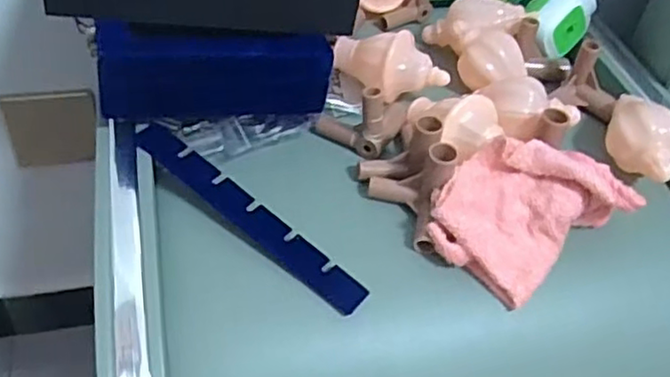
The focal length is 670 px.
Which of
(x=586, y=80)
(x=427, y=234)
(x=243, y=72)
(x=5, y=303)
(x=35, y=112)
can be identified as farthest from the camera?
(x=5, y=303)

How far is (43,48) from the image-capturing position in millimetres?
692

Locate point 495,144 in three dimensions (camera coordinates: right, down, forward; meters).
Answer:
(0.105, -0.029, 0.437)

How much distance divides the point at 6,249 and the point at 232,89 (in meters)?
0.48

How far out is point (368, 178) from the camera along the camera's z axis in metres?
0.46

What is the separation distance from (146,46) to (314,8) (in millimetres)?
117

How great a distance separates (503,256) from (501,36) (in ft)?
0.65

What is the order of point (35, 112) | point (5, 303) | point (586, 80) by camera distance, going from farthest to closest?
1. point (5, 303)
2. point (35, 112)
3. point (586, 80)

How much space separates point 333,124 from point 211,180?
10.8 cm

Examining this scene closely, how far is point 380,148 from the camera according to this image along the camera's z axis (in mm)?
473

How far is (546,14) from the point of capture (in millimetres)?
565

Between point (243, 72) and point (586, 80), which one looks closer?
point (243, 72)

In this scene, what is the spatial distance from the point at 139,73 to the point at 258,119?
0.09 meters

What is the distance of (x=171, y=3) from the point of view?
44.0 centimetres

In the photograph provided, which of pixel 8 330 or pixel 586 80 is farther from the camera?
pixel 8 330

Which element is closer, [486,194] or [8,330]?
[486,194]

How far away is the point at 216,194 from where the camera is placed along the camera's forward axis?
16.68 inches

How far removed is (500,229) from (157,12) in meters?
0.27

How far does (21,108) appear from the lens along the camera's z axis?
0.65 m

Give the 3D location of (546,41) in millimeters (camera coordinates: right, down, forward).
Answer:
(180, -125, 569)

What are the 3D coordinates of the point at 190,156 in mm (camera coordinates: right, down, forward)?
(-95, -21, 437)

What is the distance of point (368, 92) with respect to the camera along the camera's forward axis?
1.498ft

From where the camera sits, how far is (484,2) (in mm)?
568
